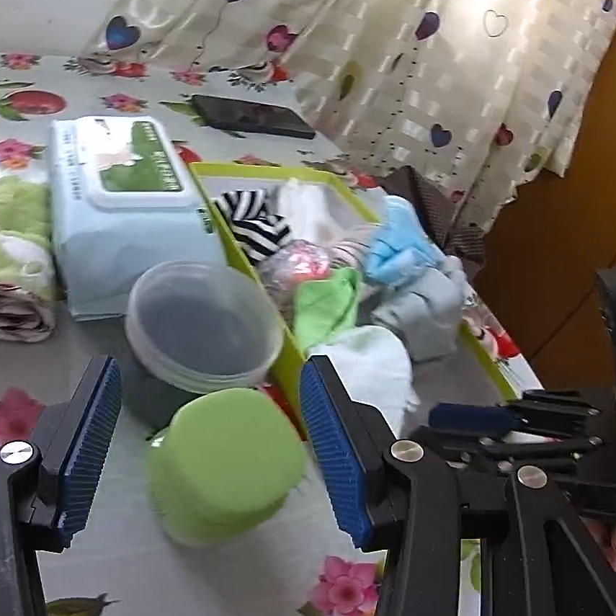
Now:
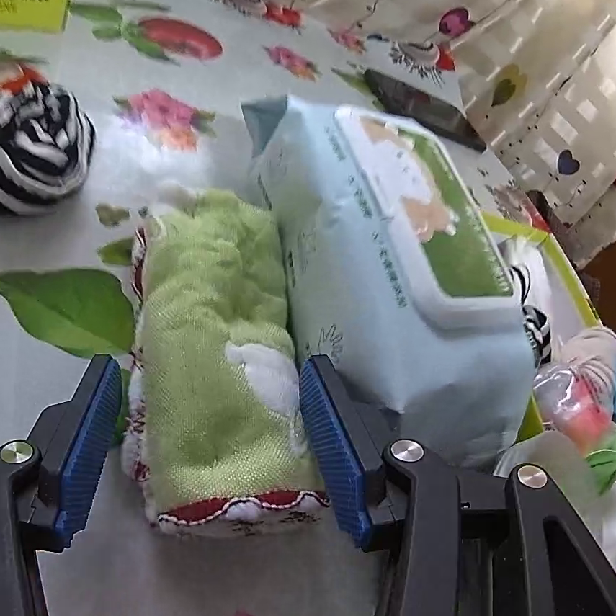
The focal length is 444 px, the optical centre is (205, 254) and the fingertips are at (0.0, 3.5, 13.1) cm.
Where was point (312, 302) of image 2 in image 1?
[55, 221]
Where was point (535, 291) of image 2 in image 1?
[304, 214]
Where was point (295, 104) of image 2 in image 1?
[52, 124]
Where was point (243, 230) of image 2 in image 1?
[19, 190]
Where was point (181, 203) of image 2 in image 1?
out of view
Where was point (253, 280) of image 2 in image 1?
[24, 213]
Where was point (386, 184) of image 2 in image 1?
[89, 149]
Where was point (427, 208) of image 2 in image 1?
[113, 155]
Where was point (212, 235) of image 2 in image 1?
out of view
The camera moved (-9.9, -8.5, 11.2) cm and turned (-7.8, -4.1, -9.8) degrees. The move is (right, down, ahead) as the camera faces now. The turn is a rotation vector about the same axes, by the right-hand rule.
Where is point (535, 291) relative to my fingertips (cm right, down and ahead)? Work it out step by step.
Match in image 1: (304, 214)
Lens distortion: too large to triangulate
Estimated depth ≈ 22.8 cm
Right of the camera ≈ 21.3 cm
Down from the camera ≈ 2.4 cm
Offset = (right, down, depth) − fingertips = (21.3, 2.4, 22.8) − (0.0, 3.5, 13.1) = (21.3, -1.1, 9.7) cm
Between the fingers? no
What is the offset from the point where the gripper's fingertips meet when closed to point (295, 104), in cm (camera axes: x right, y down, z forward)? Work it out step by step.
Match in image 1: (52, 124)
Lens distortion: too large to triangulate
Estimated depth ≈ 16.2 cm
Right of the camera ≈ 3.5 cm
Down from the camera ≈ -5.8 cm
Offset = (right, down, depth) − fingertips = (3.5, -5.8, 16.2) − (0.0, 3.5, 13.1) = (3.5, -9.3, 3.1) cm
Between the fingers? no
